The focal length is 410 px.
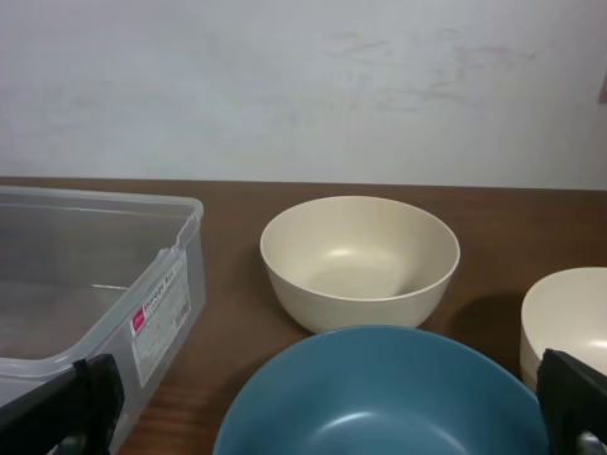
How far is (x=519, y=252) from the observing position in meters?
0.456

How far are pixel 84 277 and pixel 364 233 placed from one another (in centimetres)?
28.3

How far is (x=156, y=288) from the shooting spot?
0.887ft

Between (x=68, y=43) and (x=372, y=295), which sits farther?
(x=68, y=43)

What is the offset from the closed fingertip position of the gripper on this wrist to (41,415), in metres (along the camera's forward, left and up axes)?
(-0.024, 0.048, 0.002)

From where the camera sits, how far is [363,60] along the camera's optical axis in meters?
0.547

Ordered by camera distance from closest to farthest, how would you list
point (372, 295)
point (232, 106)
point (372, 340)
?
point (372, 340)
point (372, 295)
point (232, 106)

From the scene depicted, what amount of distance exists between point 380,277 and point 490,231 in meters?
0.178

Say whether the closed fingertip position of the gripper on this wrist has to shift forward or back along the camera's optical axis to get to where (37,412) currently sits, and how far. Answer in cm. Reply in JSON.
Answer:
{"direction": "back", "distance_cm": 2.4}

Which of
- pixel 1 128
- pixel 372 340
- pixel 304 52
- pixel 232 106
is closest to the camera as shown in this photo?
pixel 372 340

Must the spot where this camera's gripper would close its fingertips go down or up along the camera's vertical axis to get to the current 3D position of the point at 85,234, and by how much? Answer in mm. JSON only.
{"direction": "up", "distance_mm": 28}

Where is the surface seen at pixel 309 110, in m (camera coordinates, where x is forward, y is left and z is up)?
(0.587, -0.009, 0.167)

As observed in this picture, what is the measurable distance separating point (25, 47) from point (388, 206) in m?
0.553

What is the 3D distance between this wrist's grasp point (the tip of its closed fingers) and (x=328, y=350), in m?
0.165

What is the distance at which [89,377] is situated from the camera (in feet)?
0.279

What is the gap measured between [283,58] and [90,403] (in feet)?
1.774

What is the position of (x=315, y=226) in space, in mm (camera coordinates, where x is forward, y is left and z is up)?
(421, -13, 1)

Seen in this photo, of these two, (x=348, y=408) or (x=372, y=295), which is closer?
(x=348, y=408)

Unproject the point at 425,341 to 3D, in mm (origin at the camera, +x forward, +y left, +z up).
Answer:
(251, -76, -71)

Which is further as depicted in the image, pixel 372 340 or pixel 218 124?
pixel 218 124

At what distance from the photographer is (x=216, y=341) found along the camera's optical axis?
34.4cm

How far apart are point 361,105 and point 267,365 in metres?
0.438

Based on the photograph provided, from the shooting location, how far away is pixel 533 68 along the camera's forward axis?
0.531m

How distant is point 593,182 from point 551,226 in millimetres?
168

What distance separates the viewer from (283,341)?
342mm

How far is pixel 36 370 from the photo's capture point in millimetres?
198

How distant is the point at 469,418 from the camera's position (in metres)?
0.239
